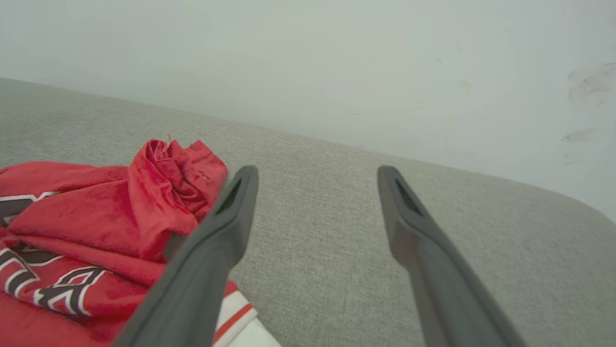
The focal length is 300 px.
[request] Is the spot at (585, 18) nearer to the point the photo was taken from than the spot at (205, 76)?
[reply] yes
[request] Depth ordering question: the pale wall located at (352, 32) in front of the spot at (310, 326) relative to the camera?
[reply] no
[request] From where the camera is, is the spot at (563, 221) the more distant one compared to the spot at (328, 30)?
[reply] no
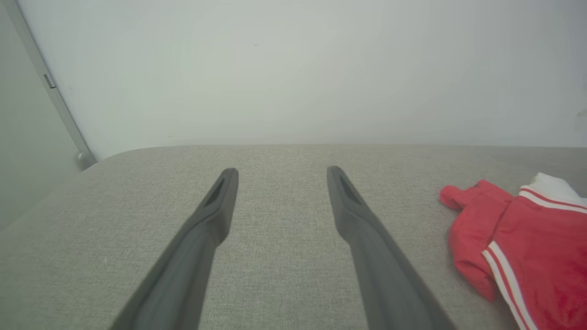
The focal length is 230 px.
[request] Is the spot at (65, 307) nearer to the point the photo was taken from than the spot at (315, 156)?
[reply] yes
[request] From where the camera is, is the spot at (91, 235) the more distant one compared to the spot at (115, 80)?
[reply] no
